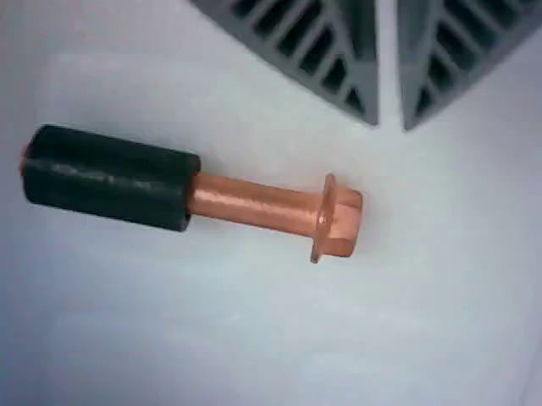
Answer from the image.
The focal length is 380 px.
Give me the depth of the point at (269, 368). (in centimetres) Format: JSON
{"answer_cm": 15.1}
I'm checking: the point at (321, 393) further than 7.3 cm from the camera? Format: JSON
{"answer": true}
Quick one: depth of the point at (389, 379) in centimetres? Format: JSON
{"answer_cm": 15.2}
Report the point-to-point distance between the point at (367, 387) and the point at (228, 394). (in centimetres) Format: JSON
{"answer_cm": 5.5}
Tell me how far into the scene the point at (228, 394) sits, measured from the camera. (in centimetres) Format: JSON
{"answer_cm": 15.0}
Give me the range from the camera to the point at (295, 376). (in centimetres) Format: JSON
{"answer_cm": 15.2}
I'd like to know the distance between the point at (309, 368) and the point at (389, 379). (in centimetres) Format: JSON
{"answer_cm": 3.2}
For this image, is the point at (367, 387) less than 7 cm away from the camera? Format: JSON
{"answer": false}
